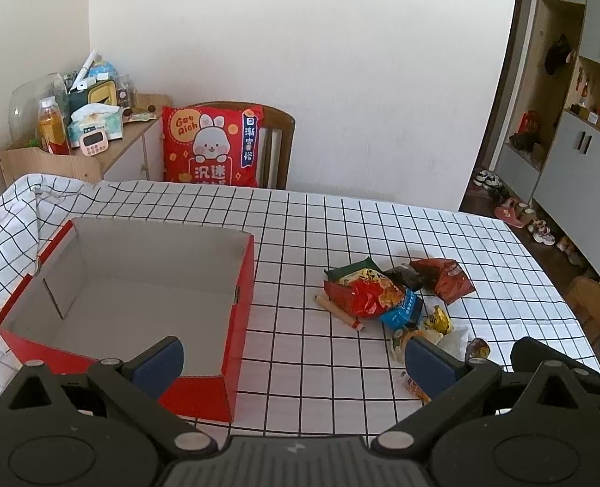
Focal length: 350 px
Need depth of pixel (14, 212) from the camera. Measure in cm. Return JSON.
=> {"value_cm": 52.3}
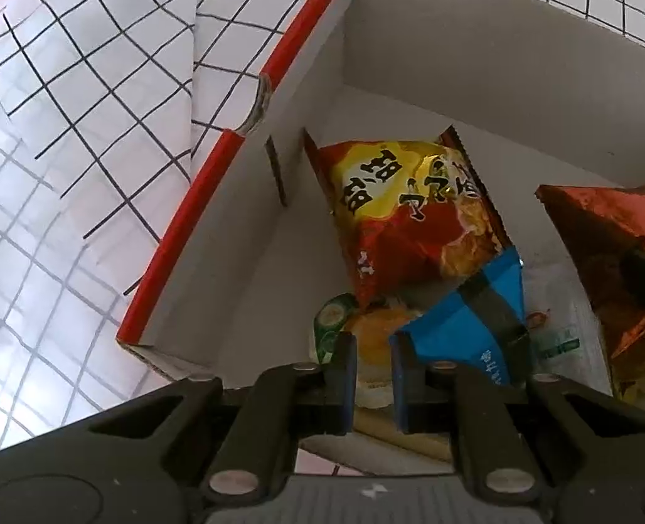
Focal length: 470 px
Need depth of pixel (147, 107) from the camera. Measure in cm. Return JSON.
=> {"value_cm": 29.2}
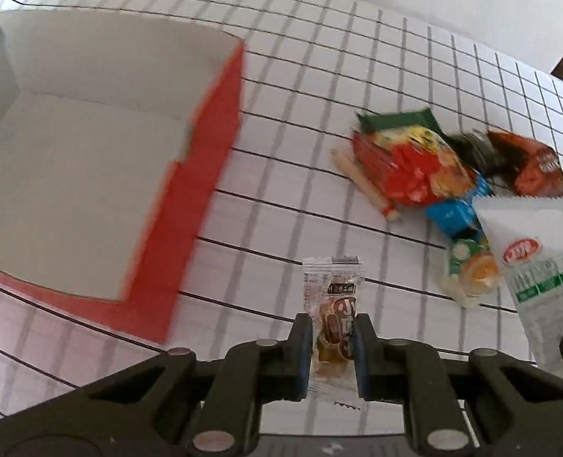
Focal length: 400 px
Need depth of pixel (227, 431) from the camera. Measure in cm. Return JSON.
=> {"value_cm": 6.3}
